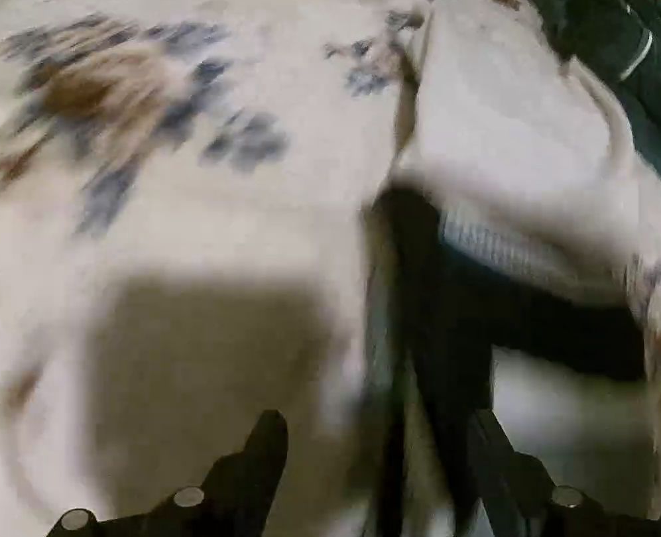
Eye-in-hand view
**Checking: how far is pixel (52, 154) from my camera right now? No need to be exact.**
8 inches.

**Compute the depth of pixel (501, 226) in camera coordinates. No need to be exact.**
11 inches.

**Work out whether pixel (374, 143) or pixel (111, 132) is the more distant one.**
Pixel (374, 143).

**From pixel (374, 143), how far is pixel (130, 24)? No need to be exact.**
9 inches.

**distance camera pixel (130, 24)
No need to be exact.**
10 inches.

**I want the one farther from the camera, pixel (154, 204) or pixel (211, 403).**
Pixel (154, 204).

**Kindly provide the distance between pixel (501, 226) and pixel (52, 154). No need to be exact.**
13 inches.

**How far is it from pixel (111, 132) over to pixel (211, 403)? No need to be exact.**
7 inches.

